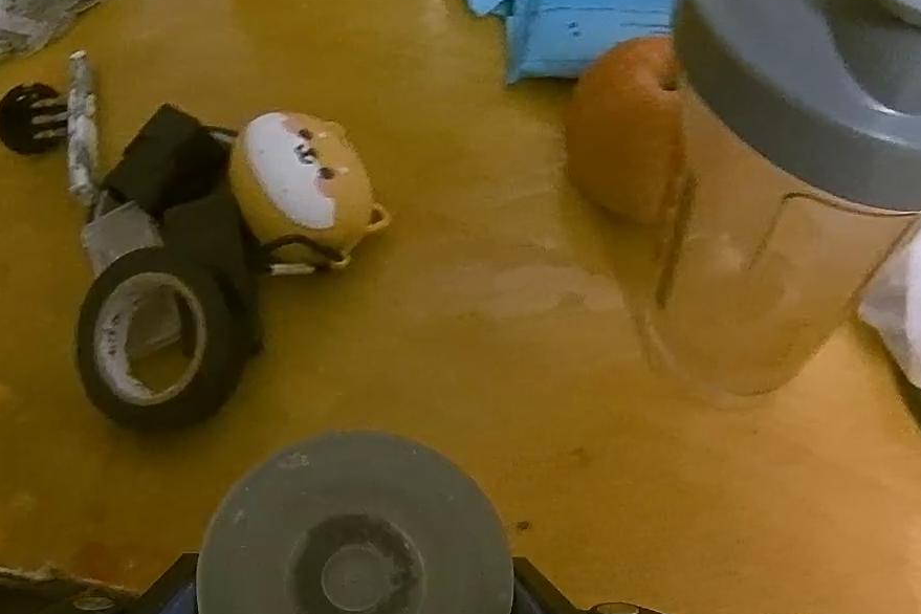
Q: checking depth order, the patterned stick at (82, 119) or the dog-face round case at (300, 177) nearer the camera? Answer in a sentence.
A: I'd say the dog-face round case.
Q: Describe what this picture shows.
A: A yellowish tabletop holds a roll of black tape, a round case with a cute animal face, an orange, a clear container with a grey lid and a blue packet, with a round grey part of the gripper at the bottom edge.
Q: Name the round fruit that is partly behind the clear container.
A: an orange
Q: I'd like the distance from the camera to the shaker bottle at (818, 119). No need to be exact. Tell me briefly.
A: Close to 0.13 metres.
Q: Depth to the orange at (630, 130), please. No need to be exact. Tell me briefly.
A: 0.27 metres.
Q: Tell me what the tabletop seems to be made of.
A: The tabletop seems to be made of wood.
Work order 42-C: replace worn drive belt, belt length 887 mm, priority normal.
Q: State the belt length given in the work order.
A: The belt length given is 887 mm.
